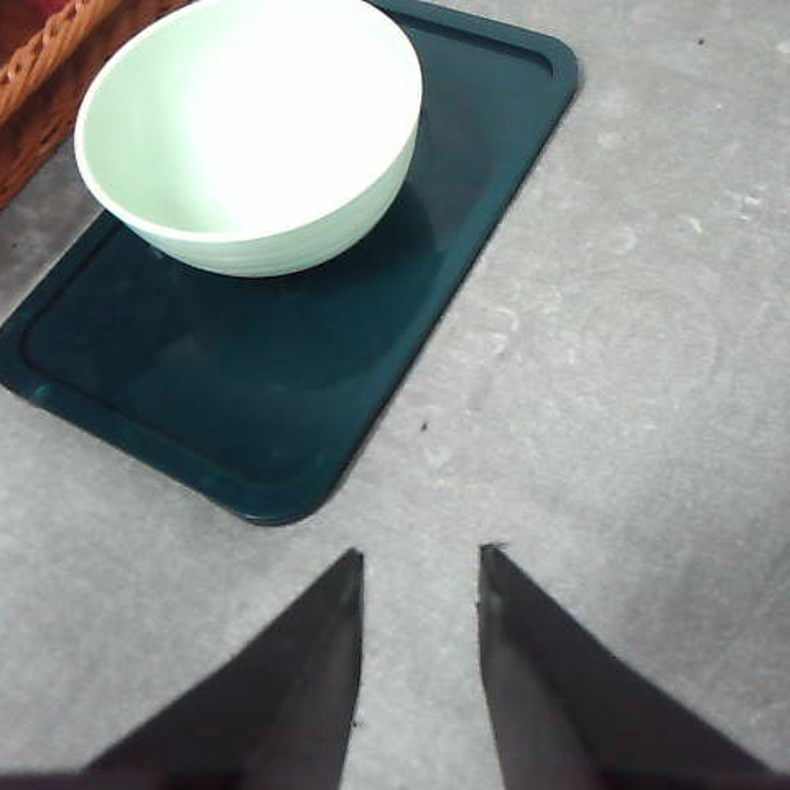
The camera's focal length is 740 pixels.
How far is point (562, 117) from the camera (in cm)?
34.8
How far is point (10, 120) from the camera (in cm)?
32.4
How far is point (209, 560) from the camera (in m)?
0.270
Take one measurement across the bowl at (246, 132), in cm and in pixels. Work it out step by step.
Physical size: about 12.6 cm
Edge pixels: (74, 138), (415, 138)
Size in the image = 415 - 74 = 341 px
